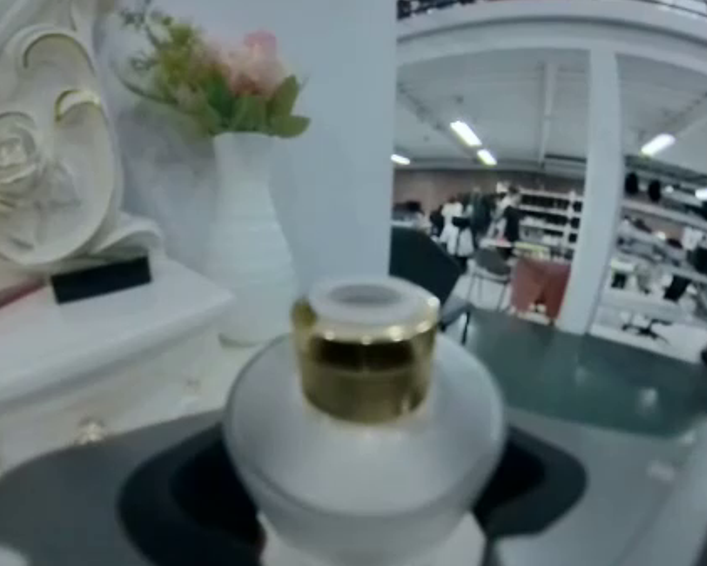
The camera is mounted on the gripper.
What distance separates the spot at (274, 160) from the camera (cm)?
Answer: 32.1
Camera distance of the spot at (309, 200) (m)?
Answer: 0.391
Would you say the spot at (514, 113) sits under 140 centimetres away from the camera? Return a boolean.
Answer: false
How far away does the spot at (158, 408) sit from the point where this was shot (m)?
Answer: 0.108
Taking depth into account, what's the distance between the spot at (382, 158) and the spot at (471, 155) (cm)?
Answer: 461.6
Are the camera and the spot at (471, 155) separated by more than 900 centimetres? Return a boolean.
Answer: false
